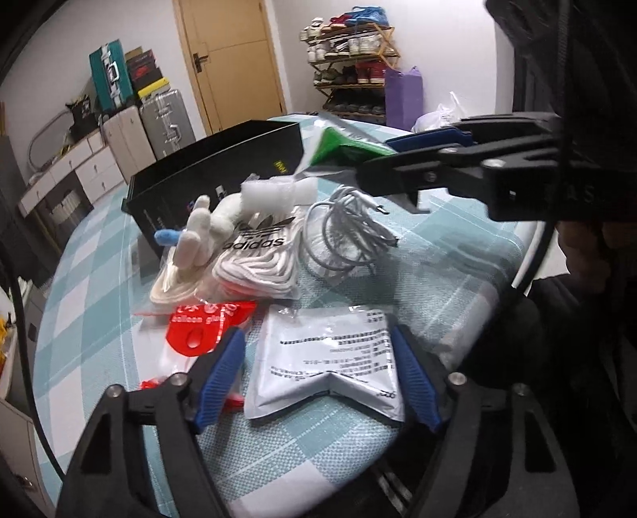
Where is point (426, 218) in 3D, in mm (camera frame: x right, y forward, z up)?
(98, 199, 41)

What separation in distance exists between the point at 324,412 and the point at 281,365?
1.32 inches

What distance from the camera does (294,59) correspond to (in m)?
1.793

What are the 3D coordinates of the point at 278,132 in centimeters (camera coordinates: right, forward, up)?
(-3.6, 21.0, 12.8)

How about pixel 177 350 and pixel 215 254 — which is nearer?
pixel 177 350

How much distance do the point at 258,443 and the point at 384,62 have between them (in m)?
1.703

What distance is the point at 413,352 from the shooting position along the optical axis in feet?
0.291

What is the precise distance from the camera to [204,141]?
262 mm

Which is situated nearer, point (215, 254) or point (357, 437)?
point (357, 437)

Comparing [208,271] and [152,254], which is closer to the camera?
[208,271]

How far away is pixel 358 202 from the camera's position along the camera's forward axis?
6.17 inches

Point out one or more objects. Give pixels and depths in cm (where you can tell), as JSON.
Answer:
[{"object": "tabletop", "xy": [279, 450], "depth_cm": 9.5}, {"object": "red-and-clear packet", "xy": [207, 323]}, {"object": "sachet", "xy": [342, 146]}, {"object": "coiled white cable", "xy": [350, 235]}, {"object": "white glove", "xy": [199, 231], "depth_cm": 14.8}, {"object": "silver printed pouch", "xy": [327, 359], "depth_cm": 11.0}]

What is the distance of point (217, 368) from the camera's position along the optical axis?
0.083 meters

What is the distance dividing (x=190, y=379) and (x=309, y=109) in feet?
8.527

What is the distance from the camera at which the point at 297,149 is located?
233mm

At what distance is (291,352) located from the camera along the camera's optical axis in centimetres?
11.6

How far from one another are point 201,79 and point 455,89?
6.863ft

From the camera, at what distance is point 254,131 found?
28.6 cm
